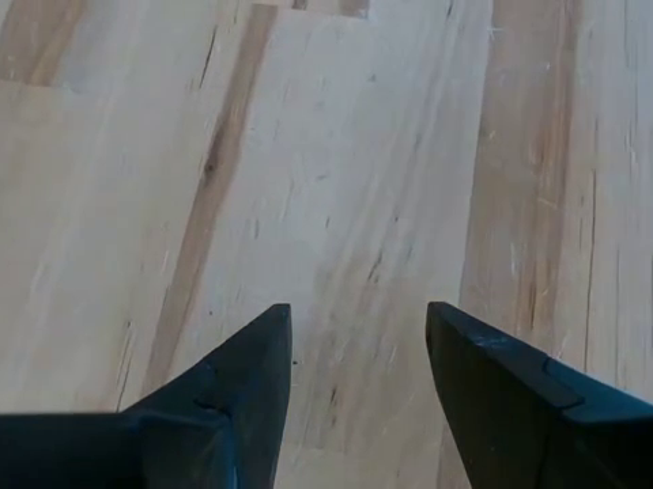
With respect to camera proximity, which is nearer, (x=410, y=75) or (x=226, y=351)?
(x=226, y=351)

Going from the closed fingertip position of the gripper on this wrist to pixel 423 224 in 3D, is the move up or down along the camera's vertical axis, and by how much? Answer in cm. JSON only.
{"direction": "up", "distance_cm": 2.5}

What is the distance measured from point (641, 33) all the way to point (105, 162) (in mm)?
191

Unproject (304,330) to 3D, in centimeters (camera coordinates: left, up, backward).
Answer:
(0.7, -2.6, -13.1)

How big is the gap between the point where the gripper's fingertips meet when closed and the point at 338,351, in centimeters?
2.5

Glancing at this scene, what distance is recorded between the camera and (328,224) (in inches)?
5.49

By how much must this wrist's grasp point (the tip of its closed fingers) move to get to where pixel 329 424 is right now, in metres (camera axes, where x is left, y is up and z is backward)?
(0.008, -0.032, -0.015)

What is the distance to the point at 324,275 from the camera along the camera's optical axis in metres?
0.135

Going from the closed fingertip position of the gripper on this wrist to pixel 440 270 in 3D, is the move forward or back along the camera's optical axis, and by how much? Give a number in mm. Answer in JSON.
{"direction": "forward", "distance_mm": 26}

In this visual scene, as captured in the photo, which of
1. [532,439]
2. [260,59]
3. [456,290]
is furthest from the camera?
[260,59]

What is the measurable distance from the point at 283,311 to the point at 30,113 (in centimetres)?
12.3

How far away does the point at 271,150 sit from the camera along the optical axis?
0.146 m

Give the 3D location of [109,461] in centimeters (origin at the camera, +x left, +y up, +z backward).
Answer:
(1.8, -1.8, -3.6)

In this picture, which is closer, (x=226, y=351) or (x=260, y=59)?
(x=226, y=351)

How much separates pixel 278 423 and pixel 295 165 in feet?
0.276

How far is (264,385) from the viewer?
0.076 metres

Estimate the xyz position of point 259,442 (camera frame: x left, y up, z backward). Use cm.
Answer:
(1.1, -3.3, -7.4)

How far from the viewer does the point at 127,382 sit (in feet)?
0.421

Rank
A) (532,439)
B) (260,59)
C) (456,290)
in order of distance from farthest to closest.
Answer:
(260,59) > (456,290) > (532,439)

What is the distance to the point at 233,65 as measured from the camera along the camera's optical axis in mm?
155

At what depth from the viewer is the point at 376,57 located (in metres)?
0.154

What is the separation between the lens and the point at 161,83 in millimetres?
154

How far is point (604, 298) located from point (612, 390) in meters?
0.080

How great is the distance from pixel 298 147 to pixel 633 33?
4.91 inches

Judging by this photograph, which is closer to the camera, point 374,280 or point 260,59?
point 374,280

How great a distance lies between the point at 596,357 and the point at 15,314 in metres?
0.175

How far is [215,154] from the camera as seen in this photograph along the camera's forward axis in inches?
5.76
